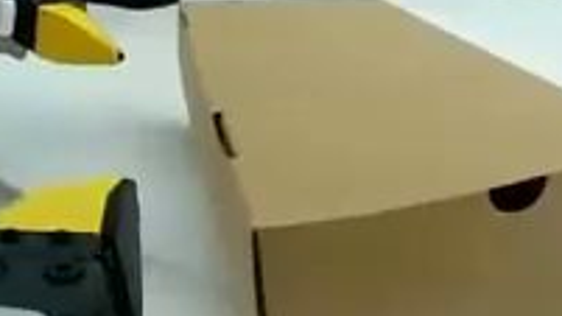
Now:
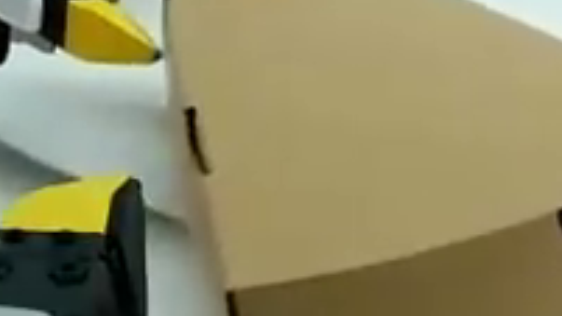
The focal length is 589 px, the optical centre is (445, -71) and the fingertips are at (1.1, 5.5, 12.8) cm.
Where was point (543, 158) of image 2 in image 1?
[491, 159]
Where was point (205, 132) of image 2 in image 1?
[230, 129]
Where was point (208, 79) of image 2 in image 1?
[228, 91]
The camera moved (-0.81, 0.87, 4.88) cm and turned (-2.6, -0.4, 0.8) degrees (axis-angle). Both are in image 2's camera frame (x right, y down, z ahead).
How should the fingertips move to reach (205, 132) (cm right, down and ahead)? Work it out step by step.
Same point in image 1: (230, 129)
Lens distortion: large, but it mostly cancels out here
With the camera's turn undone = (230, 129) rotated by (2.6, 0.4, -0.8) degrees = (240, 102)
Parallax in x = 240 - 205 = 35 px
Pixels from centre = 240 - 445 = -205 px
Depth = (focal length * move right - pixels from centre * move ahead) / parallax = (589 * (-0.81) - (-205) * 4.88) / 35 = (-477.09 - (-1000.4)) / 35 = 523.31 / 35 = 15.0 cm
Right of the camera ~ -6.8 cm
Down from the camera ~ 5.8 cm
Offset = (right, down, depth) - fingertips = (-6.8, 5.8, 15.0) - (1.1, 5.5, 12.8) = (-7.9, 0.3, 2.2) cm
Between the fingers? no
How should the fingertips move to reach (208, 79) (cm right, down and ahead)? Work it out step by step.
Same point in image 1: (228, 91)
Lens distortion: large, but it mostly cancels out here
With the camera's turn undone = (228, 91) rotated by (2.6, 0.4, -0.8) degrees = (237, 65)
Parallax in x = 237 - 208 = 29 px
Pixels from centre = 237 - 445 = -208 px
Depth = (focal length * move right - pixels from centre * move ahead) / parallax = (589 * (-0.81) - (-208) * 4.88) / 29 = (-477.09 - (-1015.04)) / 29 = 537.95 / 29 = 18.6 cm
Right of the camera ~ -8.2 cm
Down from the camera ~ 5.2 cm
Offset = (right, down, depth) - fingertips = (-8.2, 5.2, 18.6) - (1.1, 5.5, 12.8) = (-9.3, -0.3, 5.8) cm
Between the fingers? no
